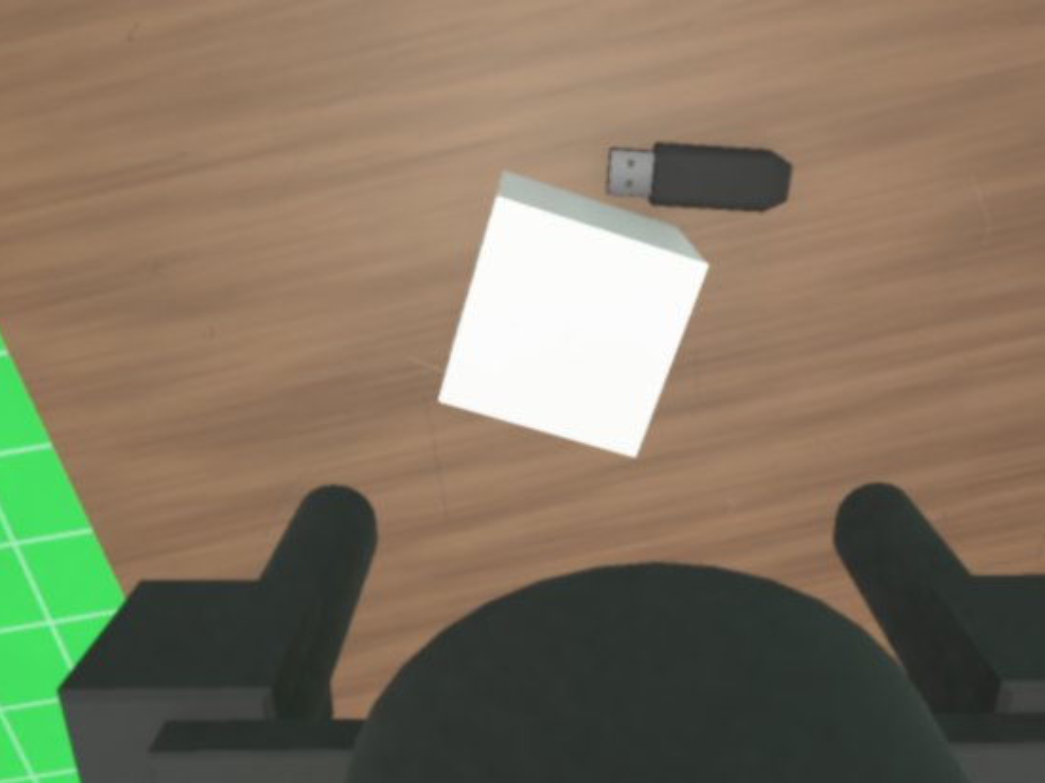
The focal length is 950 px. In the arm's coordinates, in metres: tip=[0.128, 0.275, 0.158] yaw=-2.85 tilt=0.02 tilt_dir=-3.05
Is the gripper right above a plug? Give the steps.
Plug: at (701, 176)
Spot straight below the gripper: (583, 386)
Error right in the picture ≈ 0.033 m
Error up in the picture ≈ 0.044 m
Picture right, in the arm's axes = (cos(yaw), sin(yaw)) = (cos(-2.85), sin(-2.85)) = (-0.958, -0.287)
Picture up, in the arm's axes = (-sin(yaw), cos(yaw)) = (0.287, -0.958)
Move = error right × picture right + error up × picture up = 0.033 × (-0.958, -0.287) + 0.044 × (0.287, -0.958) = (-0.019, -0.052) m
New position = tip + move = (0.128, 0.275) + (-0.019, -0.052) = (0.109, 0.223) m
Distance to move = √((-0.019)² + (-0.052)²) = 0.055 m
Lined up (within 0.02 m)? 0.055 ≥ 0.02, so no
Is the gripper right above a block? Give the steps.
Block: at (572, 314)
Spot straight below the gripper: (583, 386)
Error right in the picture ≈ -0.003 m
Error up in the picture ≈ 0.019 m
Picture right, in the arm's axes = (cos(yaw), sin(yaw)) = (cos(-2.85), sin(-2.85)) = (-0.958, -0.287)
Picture up, in the arm's axes = (-sin(yaw), cos(yaw)) = (0.287, -0.958)
Move = error right × picture right + error up × picture up = -0.003 × (-0.958, -0.287) + 0.019 × (0.287, -0.958) = (0.008, -0.017) m
New position = tip + move = (0.128, 0.275) + (0.008, -0.017) = (0.136, 0.258) m
Distance to move = √(0.008² + (-0.017)²) = 0.019 m
Lined up (within 0.02 m)? 0.019 < 0.02, so yes
